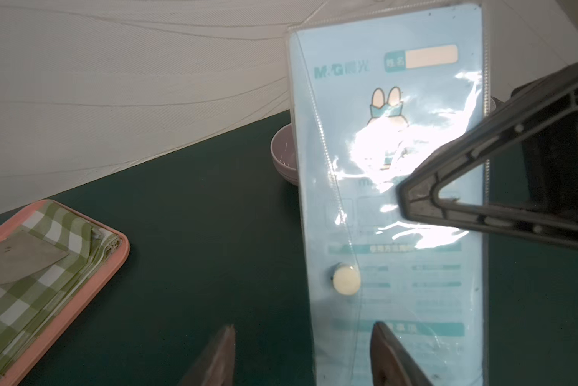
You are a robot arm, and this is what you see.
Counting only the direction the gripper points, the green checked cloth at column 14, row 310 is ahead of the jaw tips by 15.8 centimeters.
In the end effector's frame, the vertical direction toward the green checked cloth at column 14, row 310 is down.
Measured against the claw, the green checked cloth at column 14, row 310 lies left.
